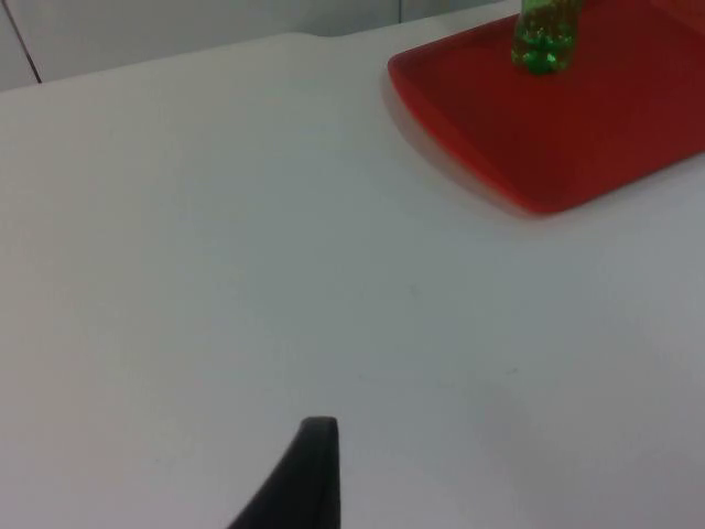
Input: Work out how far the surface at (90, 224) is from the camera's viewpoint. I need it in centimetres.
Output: 56.0 centimetres
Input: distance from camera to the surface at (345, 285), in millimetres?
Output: 509 millimetres
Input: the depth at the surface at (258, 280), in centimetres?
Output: 51.5 centimetres
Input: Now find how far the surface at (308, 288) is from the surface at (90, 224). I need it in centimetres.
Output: 19.7 centimetres
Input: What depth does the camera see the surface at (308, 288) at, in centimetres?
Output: 50.9 centimetres
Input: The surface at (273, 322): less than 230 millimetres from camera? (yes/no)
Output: no
